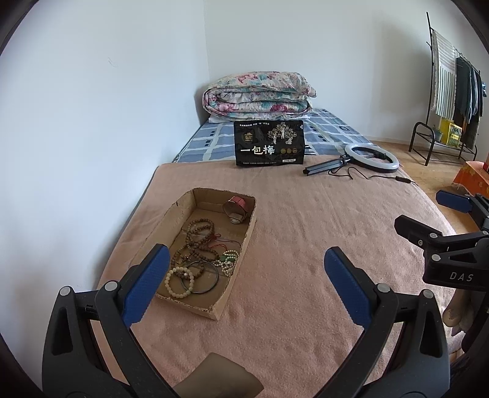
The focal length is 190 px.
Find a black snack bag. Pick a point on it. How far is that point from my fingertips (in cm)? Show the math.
Where the fingertips would meet: pixel (244, 242), depth ≈ 13.1 cm
Black snack bag: pixel (262, 143), depth ≈ 60.1 cm
Forward = object depth - fingertip depth = 60.1 - 13.1 = 47.0 cm
Right of the fingertips ≈ 5.7 cm
Down from the fingertips ≈ -19.7 cm
Total distance = √(forward² + right² + down²) = √(47.0² + 5.7² + (-19.7)²) = 51.3 cm
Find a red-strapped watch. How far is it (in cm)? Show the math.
Position in the image: (235, 208)
Edges: (229, 199), (244, 220)
Span in the image = √((244 - 229)² + (220 - 199)²) = 26 px
Real span ≈ 5.9 cm
Depth = focal length × real span / span in the image = 190 × 5.9 / 26 = 43.1 cm
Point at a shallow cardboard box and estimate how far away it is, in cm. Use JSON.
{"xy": [197, 203], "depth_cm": 46.3}
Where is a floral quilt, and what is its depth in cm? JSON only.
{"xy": [269, 95], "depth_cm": 109.0}
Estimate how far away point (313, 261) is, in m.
0.325
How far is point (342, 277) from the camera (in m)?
0.084
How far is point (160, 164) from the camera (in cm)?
67.8
